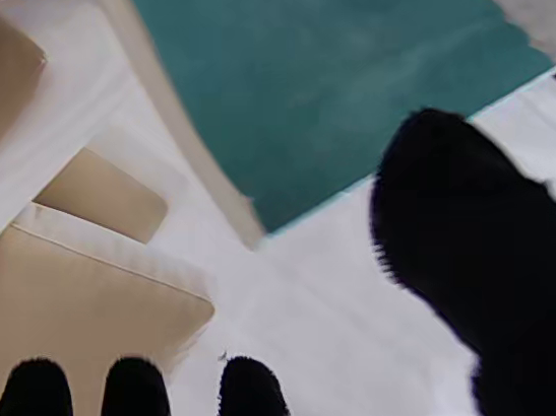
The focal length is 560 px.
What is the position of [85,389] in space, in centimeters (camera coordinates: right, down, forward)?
(-17.6, 16.8, 48.3)

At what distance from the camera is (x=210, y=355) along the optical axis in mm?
550

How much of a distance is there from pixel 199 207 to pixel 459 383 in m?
0.358

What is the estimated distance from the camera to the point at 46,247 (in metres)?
0.513

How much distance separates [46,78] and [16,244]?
19.5 cm

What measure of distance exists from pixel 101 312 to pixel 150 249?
87 millimetres

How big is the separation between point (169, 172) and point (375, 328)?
11.46 inches

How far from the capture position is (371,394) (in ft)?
2.000

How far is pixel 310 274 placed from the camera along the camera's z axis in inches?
25.66

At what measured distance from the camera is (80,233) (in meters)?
0.537

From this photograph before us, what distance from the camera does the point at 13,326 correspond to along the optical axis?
0.476m

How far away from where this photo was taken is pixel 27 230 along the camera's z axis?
50.9 cm

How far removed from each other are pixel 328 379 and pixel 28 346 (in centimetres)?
30.9

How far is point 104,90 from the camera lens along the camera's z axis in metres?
0.616

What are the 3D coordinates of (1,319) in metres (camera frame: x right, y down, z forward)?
(-0.255, 0.103, 0.472)

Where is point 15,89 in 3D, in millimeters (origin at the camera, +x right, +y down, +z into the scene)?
(-276, -126, 551)

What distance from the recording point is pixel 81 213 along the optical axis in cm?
54.6

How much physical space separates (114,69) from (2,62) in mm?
130
